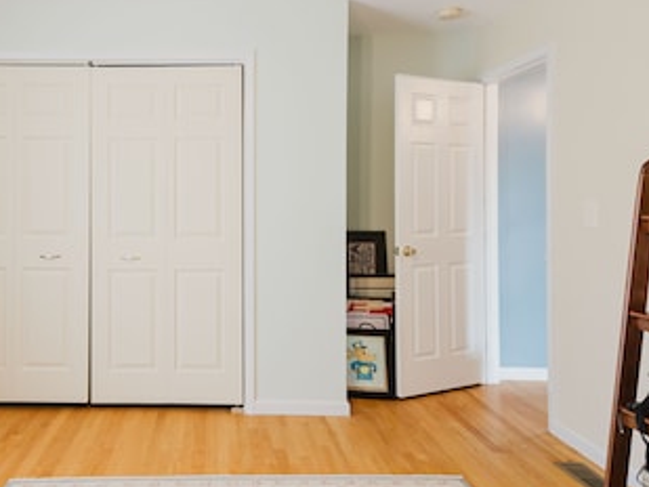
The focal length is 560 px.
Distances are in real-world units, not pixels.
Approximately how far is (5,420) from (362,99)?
308 cm

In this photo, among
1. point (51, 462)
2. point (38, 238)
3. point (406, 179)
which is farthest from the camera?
point (406, 179)

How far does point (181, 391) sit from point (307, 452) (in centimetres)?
86

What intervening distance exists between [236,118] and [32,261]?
1.49 metres

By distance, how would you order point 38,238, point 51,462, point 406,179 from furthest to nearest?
point 406,179 → point 38,238 → point 51,462

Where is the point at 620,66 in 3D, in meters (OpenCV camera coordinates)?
(1.28, -0.82, 2.88)

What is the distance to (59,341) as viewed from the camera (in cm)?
312

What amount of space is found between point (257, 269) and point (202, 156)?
0.74 metres

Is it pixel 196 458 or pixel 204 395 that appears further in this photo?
pixel 204 395

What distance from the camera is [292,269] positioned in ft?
11.0

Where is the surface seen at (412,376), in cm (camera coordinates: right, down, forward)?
(50, 83, 386)

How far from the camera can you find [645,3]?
271 cm

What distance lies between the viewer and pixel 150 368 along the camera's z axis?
3.25 m

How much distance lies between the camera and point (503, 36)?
3777 mm

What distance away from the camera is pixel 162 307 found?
10.7 ft

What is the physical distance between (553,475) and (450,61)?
8.60ft

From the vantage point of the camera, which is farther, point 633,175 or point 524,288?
point 524,288

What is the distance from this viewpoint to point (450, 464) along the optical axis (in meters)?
2.94

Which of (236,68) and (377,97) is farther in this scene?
(377,97)

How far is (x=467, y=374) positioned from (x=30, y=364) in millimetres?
2858

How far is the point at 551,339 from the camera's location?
3.50 meters

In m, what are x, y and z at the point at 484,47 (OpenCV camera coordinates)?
(1.00, -1.32, 4.00)

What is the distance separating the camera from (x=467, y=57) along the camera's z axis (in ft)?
13.5
